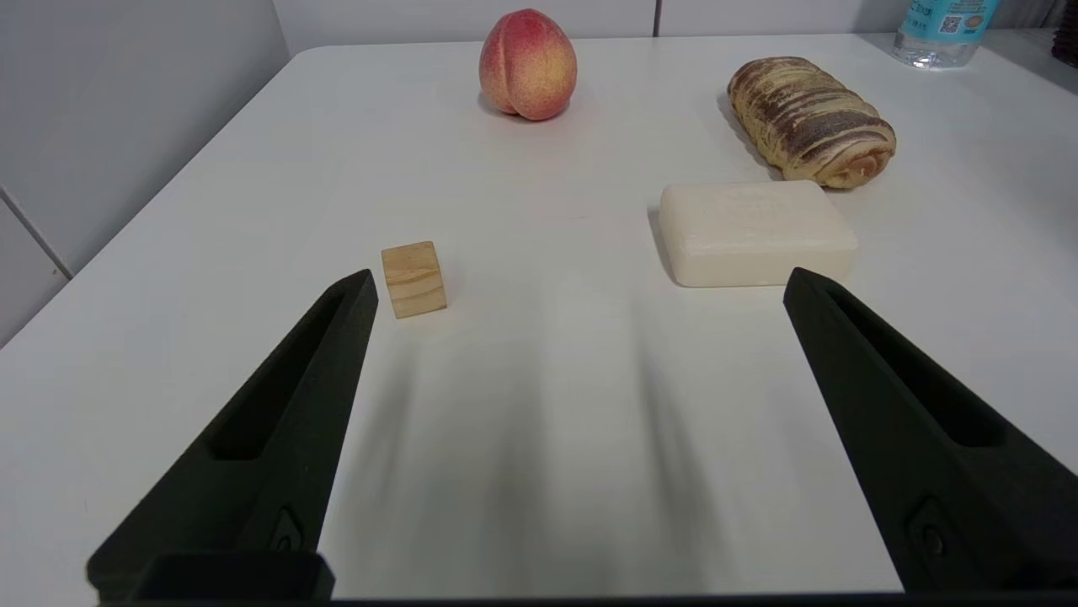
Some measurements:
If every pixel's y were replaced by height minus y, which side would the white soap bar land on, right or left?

right

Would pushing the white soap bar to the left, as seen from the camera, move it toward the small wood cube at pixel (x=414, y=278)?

yes

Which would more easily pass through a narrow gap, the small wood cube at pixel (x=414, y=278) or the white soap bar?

the small wood cube

